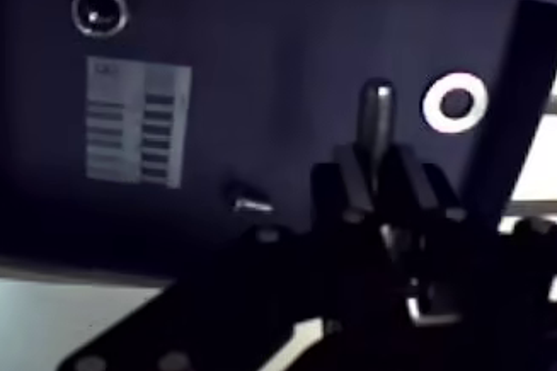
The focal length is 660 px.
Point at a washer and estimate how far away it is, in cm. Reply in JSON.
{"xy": [459, 80], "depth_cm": 22.0}
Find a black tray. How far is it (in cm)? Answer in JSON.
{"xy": [280, 16], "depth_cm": 21.2}
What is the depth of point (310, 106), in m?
0.228
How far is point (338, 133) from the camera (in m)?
0.234
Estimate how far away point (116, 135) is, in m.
0.232
